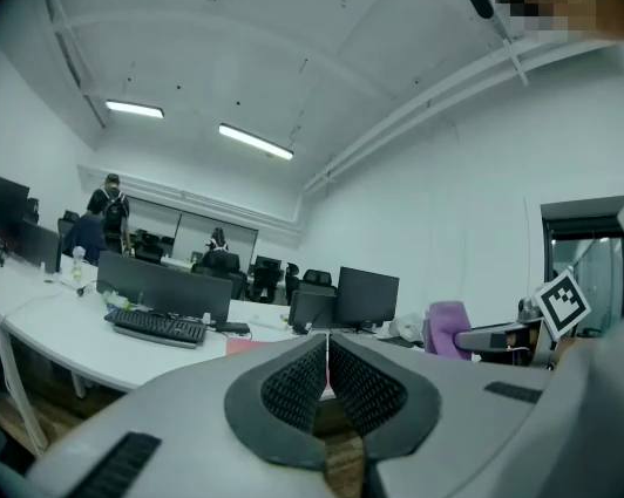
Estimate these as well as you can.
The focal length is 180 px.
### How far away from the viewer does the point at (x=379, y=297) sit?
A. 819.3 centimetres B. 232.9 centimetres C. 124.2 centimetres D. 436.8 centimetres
C

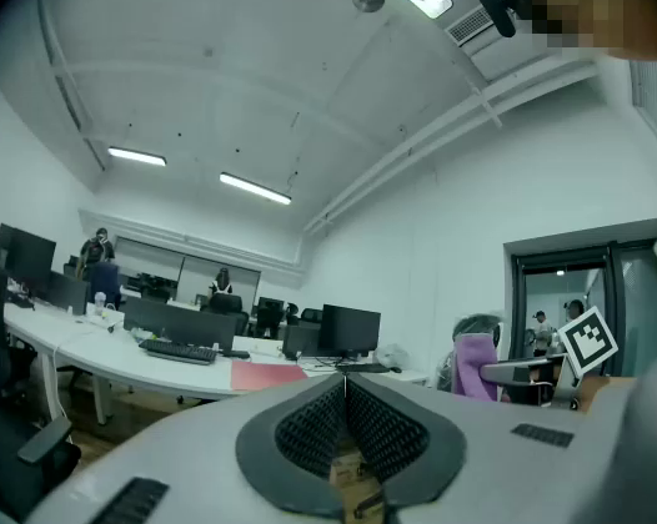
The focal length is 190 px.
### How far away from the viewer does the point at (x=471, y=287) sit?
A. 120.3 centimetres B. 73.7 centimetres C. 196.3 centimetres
A

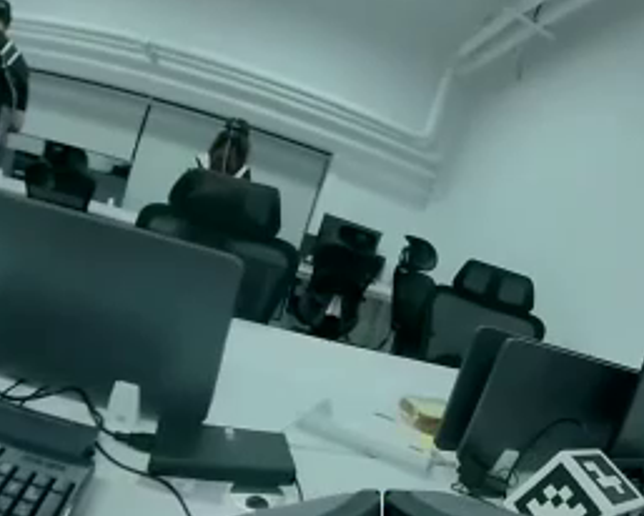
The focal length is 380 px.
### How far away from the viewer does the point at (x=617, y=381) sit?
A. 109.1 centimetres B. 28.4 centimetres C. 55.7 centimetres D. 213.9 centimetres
C

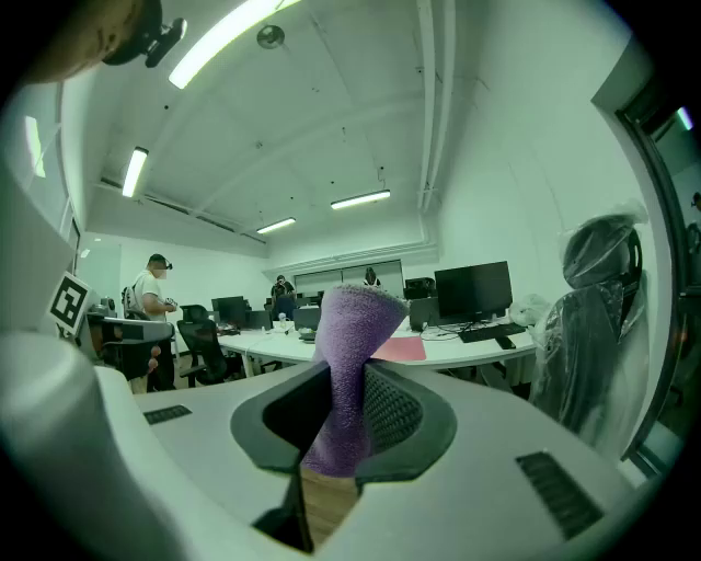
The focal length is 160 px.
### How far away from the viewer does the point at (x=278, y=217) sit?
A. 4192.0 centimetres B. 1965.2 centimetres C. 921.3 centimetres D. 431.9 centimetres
D

